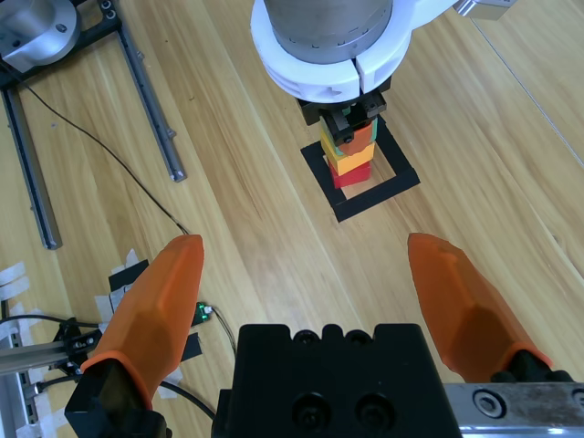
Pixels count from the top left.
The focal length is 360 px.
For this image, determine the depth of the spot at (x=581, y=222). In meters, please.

0.364 m

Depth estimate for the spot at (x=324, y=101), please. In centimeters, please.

20.4 cm

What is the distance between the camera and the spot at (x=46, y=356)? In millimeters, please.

382 mm

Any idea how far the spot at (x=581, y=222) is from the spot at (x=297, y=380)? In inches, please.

16.5 in

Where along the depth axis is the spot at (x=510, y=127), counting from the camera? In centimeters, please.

39.6 cm

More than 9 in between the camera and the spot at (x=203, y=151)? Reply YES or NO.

YES

